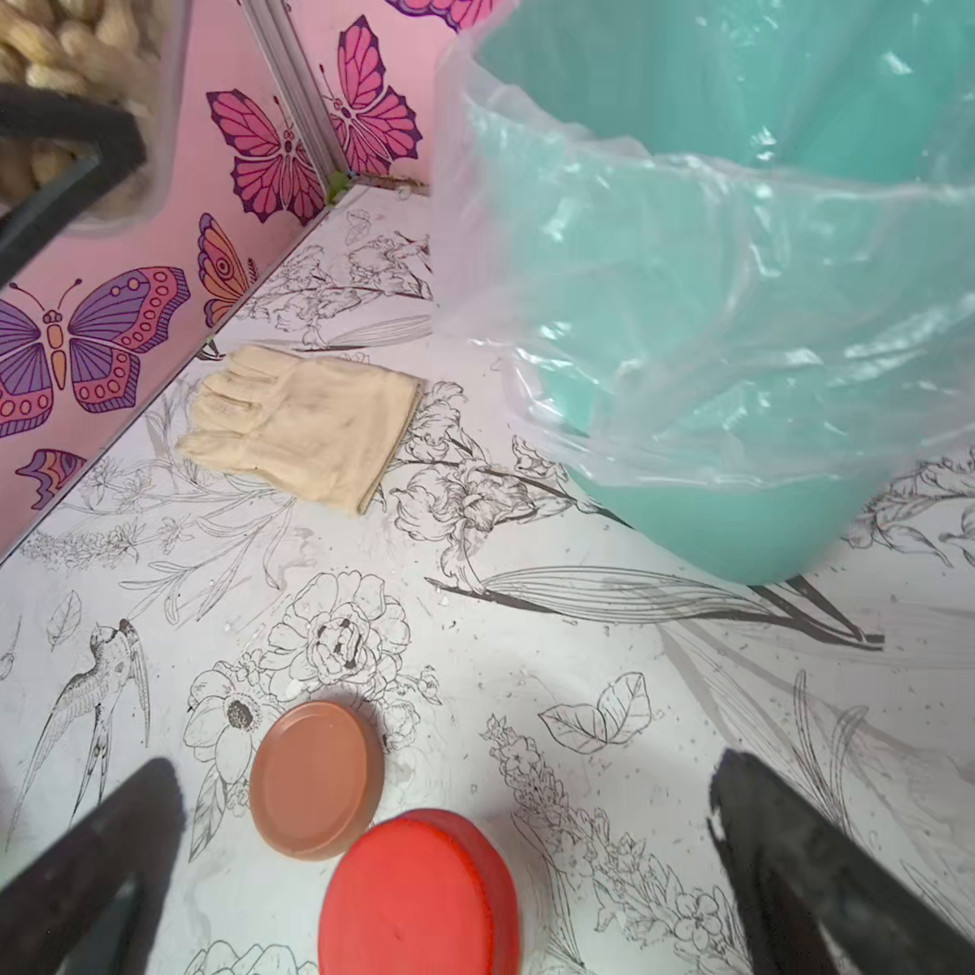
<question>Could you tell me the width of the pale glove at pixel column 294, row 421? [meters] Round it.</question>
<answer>Best guess: 0.13 m.</answer>
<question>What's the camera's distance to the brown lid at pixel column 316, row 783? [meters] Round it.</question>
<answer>It's roughly 0.33 m from the lens.</answer>
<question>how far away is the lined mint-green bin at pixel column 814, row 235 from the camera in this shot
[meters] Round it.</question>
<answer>Around 0.13 m.</answer>
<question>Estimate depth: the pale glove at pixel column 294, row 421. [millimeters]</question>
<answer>Roughly 505 mm.</answer>
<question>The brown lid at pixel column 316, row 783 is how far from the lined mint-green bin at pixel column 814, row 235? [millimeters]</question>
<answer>Best guess: 345 mm.</answer>
